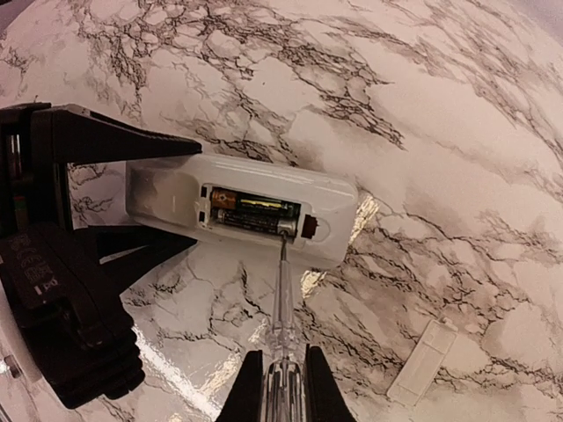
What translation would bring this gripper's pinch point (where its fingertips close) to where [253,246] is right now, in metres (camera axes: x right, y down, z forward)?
(-0.013, -0.031, 0.066)

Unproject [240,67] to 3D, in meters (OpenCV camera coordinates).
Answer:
(-0.026, -0.110, 0.217)

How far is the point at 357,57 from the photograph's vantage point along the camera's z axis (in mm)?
217

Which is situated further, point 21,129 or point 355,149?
point 355,149

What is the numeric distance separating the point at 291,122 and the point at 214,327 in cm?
14.2

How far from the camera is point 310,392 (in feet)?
0.22

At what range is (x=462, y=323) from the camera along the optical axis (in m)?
0.16

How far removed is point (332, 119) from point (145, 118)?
138 millimetres

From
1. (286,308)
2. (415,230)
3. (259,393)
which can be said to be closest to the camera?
(259,393)

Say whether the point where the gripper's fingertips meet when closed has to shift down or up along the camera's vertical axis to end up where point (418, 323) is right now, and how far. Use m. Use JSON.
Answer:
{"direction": "down", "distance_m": 0.020}

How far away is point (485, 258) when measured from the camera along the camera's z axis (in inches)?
6.76

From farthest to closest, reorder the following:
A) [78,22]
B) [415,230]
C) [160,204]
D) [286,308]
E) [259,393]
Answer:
[78,22]
[415,230]
[160,204]
[286,308]
[259,393]

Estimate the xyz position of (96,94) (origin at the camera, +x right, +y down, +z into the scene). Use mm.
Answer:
(-155, -99, 219)

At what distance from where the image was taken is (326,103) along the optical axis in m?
0.20

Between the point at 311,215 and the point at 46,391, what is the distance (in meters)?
0.23

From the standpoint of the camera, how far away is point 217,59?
22.1cm

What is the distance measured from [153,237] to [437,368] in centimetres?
19.2

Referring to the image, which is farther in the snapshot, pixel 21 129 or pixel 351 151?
pixel 351 151

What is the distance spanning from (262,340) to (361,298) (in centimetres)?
6.4

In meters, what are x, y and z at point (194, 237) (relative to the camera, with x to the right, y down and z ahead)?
(-0.044, 0.016, 0.163)

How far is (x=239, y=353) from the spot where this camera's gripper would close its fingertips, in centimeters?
8.1

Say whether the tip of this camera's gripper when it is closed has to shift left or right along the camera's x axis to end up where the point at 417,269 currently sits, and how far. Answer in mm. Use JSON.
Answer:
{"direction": "right", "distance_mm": 87}

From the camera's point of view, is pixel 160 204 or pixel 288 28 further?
pixel 288 28

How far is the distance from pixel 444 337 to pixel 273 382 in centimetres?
13.4

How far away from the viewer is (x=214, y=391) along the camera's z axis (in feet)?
0.52

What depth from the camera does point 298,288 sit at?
173mm

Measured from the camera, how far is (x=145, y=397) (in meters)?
0.16
